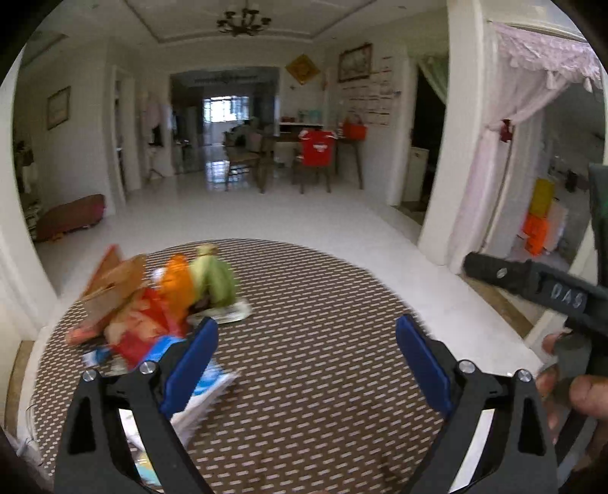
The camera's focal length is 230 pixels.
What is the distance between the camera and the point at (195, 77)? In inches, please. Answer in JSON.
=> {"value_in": 122.5}
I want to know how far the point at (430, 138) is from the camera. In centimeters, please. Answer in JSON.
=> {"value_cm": 229.0}
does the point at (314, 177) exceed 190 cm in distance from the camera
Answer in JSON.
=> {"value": true}
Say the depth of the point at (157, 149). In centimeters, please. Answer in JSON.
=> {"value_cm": 312.5}
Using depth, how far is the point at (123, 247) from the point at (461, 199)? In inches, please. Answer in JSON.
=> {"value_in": 106.6}
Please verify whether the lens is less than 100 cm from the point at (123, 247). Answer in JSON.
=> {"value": false}
